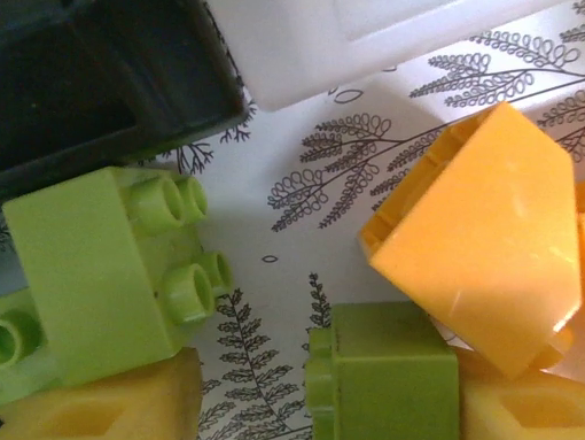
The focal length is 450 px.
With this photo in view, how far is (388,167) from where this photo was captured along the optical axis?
96 millimetres

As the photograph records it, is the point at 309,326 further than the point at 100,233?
Yes

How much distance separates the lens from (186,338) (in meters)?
0.077

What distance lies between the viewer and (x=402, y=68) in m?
0.094

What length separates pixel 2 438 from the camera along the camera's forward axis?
0.062 meters

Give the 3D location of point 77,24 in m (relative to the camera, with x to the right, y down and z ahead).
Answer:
(-0.026, -0.024, 0.054)

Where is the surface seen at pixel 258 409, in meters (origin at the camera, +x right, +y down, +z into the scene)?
(-0.008, 0.043, 0.103)

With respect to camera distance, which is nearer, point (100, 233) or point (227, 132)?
point (100, 233)

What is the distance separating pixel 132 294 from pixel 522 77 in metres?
0.088

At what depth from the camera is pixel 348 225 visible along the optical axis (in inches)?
3.86

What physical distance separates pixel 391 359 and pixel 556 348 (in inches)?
1.01

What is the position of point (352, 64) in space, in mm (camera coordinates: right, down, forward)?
(9, -23, 65)

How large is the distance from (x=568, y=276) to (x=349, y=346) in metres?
0.035

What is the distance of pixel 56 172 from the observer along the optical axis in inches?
2.80

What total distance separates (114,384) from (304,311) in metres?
0.041

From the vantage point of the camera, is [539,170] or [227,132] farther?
[227,132]

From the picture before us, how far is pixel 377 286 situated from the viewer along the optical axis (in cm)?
9.9

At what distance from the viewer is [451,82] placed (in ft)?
0.308

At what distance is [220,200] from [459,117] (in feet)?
0.181

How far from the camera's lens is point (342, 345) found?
76 millimetres

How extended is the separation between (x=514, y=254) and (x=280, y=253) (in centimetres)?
4.9
